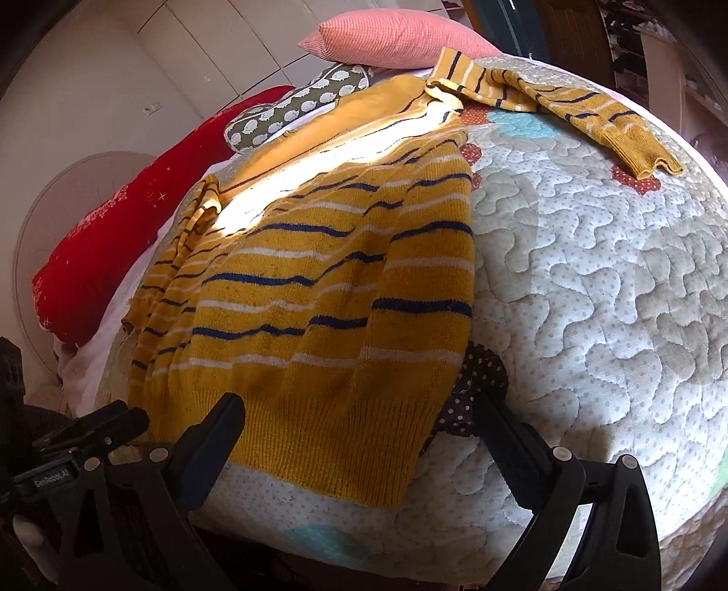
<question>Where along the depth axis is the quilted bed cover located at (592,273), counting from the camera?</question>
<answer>9.8 cm</answer>
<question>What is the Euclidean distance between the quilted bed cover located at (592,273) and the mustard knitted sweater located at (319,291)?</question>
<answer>14.4 cm</answer>
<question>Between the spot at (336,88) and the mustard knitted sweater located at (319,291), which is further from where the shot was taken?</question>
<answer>the spot at (336,88)</answer>
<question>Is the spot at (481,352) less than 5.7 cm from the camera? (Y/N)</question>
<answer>N</answer>
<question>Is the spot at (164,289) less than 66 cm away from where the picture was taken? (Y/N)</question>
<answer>Y</answer>
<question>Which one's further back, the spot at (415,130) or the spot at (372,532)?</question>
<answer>the spot at (415,130)</answer>
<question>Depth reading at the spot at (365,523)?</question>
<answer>9.5 cm</answer>
